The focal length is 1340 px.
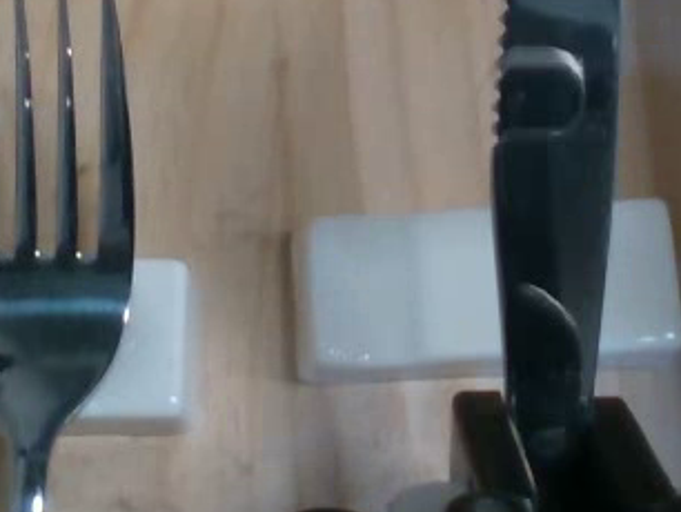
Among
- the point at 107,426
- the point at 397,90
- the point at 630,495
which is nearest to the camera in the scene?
the point at 630,495

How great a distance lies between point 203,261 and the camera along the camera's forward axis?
272 millimetres

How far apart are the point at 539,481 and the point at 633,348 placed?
0.317ft

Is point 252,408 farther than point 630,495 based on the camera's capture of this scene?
Yes

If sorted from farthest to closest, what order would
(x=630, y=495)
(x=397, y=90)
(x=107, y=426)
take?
1. (x=397, y=90)
2. (x=107, y=426)
3. (x=630, y=495)

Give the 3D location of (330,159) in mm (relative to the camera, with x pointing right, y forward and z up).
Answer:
(-2, 280, 20)

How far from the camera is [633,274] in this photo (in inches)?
10.45

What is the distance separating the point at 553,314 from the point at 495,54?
131mm

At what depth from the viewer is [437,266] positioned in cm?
26.0

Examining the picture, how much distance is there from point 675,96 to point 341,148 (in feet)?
0.235

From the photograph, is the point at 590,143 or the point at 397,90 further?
the point at 397,90

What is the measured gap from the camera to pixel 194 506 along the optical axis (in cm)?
25.8

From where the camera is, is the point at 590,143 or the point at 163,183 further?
the point at 163,183

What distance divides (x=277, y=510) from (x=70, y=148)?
80mm

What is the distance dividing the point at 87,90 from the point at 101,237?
0.122 ft

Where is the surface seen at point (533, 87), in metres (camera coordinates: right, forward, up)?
(0.023, 0.158, 0.020)

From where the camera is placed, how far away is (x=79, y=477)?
0.258 meters

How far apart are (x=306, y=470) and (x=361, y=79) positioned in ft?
0.274

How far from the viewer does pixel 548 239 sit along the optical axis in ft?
0.536

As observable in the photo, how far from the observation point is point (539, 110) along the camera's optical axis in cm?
15.9

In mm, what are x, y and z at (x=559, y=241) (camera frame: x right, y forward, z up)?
(26, 163, 2)

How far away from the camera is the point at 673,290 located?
26.5 cm

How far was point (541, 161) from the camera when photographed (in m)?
0.160
